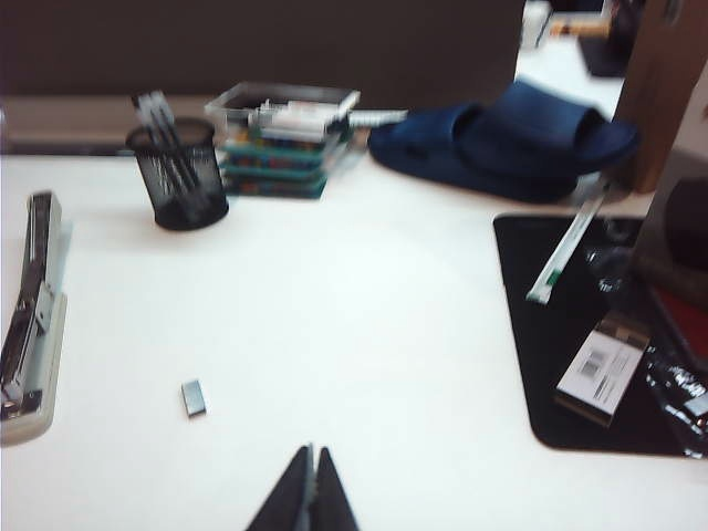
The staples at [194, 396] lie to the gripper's left.
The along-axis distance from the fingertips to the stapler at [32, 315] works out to 26.4 centimetres.
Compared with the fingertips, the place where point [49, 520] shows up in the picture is lower.
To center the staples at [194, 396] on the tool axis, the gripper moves 11.9 centimetres to the left and 19.8 centimetres down.
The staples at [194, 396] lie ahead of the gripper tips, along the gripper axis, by 20.4 centimetres.
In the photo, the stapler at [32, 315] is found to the left of the gripper.
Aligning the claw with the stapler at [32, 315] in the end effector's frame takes 26.6 centimetres to the left and 17.1 centimetres down.
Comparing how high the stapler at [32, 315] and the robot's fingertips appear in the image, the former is higher.
